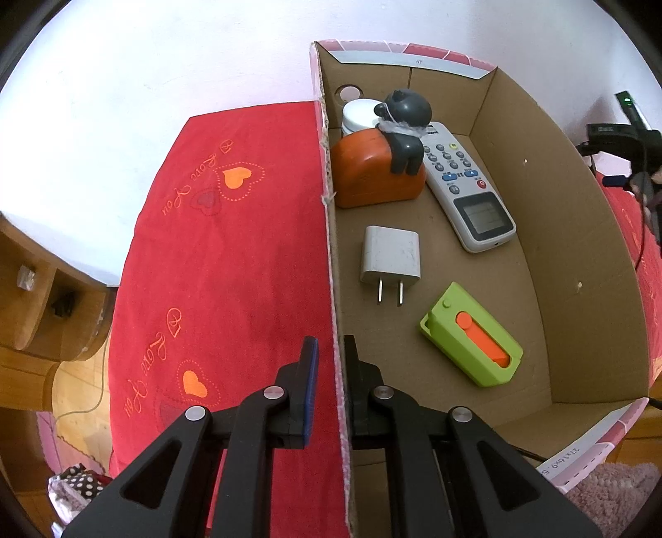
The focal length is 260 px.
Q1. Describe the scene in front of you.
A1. An open cardboard box sits on a surface covered with red fabric decorated with hearts and lettering, and it holds several small items, including a remote control, a white plug adapter and a green and orange object. My dark gripper jaws reach in from the bottom of the view. A white surface is behind the box, and some wooden furniture is visible on the left.

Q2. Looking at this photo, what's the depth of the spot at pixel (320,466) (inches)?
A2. Estimated at 5.1 inches.

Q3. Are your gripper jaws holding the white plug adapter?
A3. No, they aren't.

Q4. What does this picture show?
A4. It shows a gripper over red heart-patterned fabric and an open cardboard box with a few small household items inside.

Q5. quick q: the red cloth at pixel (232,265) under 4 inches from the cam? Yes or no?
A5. no

